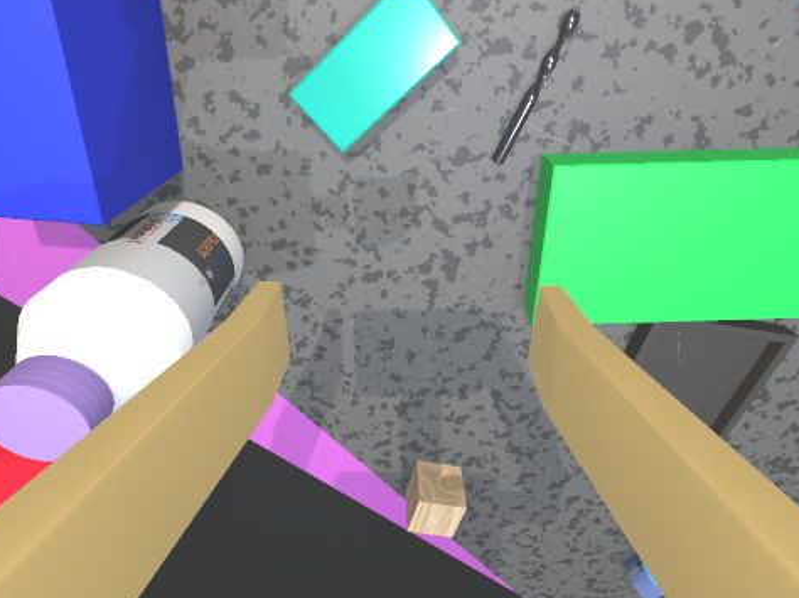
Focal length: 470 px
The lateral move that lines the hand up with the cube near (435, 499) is 16 millimeters to the right.
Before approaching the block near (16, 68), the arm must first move 109 millimeters to the left and 57 millimeters up.
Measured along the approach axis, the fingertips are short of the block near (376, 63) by 94 millimeters.
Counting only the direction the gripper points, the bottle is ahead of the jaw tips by 22 millimeters.
